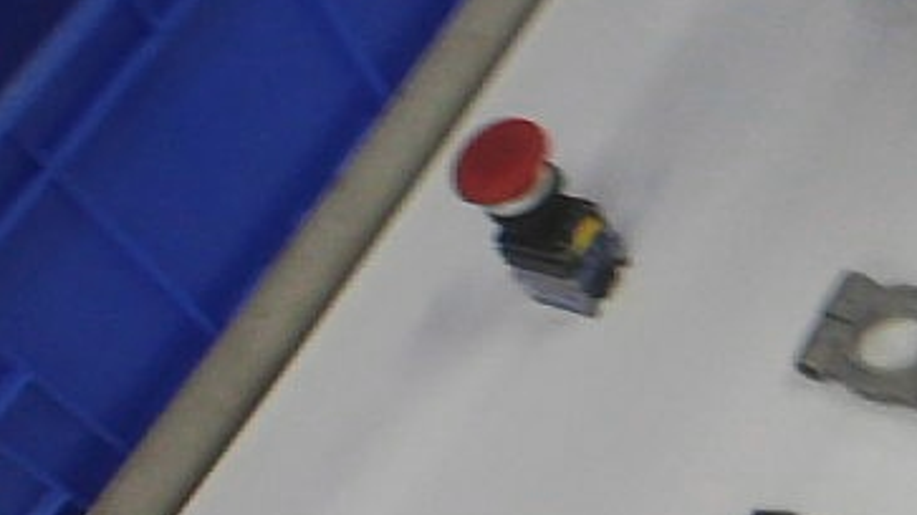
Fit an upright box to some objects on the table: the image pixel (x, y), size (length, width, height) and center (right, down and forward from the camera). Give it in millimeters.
1. small bottle with red cap: [559, 246], [36, 32, 75], [33, -9, 451] mm

